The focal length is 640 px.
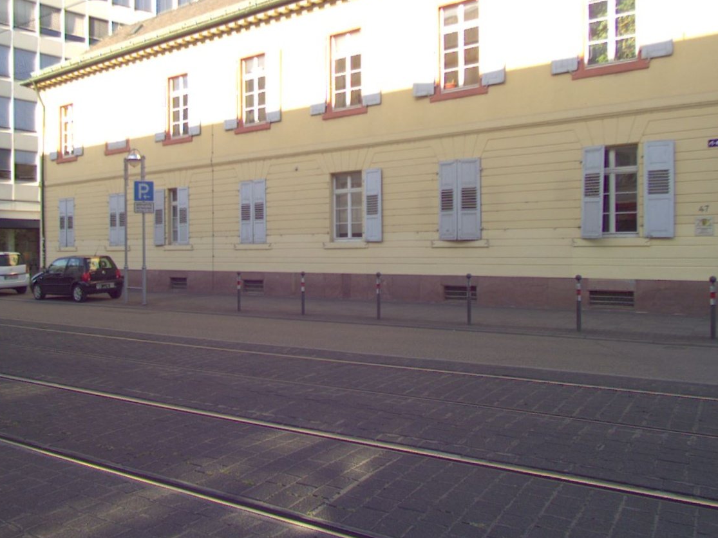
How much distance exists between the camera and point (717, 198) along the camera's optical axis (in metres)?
14.4

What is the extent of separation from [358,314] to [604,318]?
5178 mm

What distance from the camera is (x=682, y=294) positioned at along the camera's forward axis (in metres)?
14.8

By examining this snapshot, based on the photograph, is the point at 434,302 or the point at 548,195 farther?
the point at 434,302

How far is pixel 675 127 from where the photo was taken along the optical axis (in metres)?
14.7

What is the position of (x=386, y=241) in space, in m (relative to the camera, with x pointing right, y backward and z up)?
(0.73, -18.20, 0.75)

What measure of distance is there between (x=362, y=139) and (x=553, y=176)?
5260 millimetres

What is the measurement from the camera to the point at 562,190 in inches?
625

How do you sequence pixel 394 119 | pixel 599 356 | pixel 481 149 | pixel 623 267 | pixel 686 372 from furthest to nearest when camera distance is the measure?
pixel 394 119 > pixel 481 149 > pixel 623 267 > pixel 599 356 > pixel 686 372

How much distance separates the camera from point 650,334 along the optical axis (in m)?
11.9

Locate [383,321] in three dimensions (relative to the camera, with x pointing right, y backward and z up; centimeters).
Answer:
(49, -1408, -109)

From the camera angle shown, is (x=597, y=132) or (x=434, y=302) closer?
(x=597, y=132)

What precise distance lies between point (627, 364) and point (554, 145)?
26.7ft

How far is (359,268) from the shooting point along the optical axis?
18.7 meters

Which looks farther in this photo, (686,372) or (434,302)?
(434,302)

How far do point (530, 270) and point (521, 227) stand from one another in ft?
3.42

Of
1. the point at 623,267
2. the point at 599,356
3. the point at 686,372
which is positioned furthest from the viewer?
the point at 623,267

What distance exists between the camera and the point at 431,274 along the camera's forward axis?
1758cm

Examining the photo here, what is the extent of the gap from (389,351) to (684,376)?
3735mm

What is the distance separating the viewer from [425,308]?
53.8 ft

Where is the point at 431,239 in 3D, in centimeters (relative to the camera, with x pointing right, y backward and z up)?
(186, -1755, 79)

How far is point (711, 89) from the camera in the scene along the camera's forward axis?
47.0 feet

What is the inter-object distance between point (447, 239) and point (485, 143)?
253 cm
